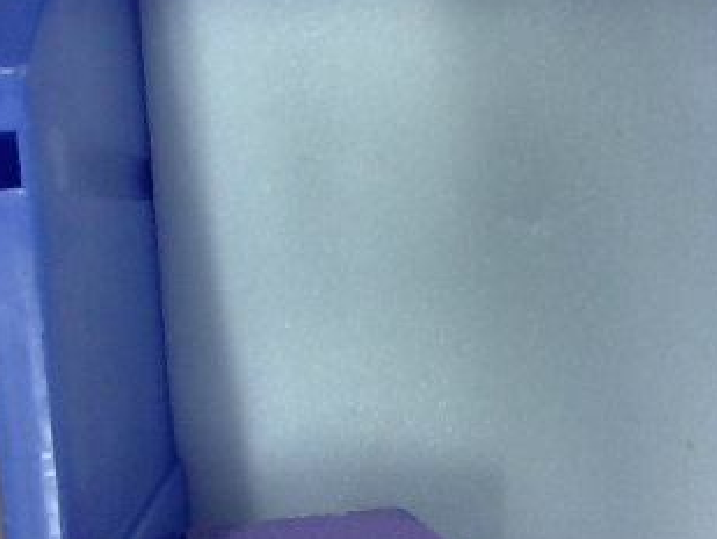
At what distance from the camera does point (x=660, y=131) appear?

0.300 meters or so.

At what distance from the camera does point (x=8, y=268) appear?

Approximately 0.192 meters.

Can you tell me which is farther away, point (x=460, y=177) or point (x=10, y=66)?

Point (x=460, y=177) is farther.

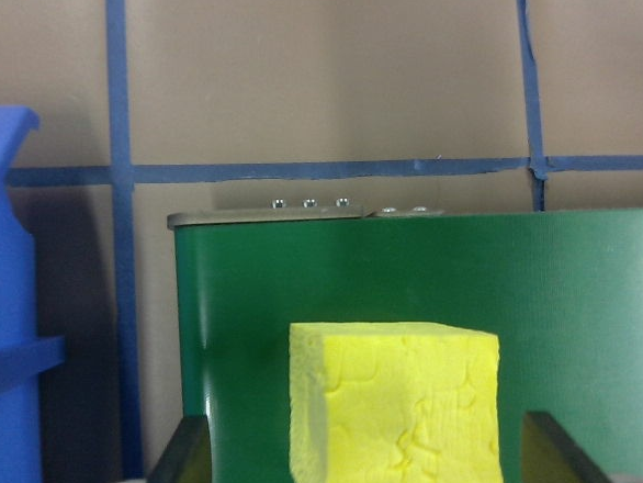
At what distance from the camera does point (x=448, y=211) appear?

0.332 meters or so.

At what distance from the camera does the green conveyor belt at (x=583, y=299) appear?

Approximately 0.265 meters.

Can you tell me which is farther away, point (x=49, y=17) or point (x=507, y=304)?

Point (x=49, y=17) is farther.

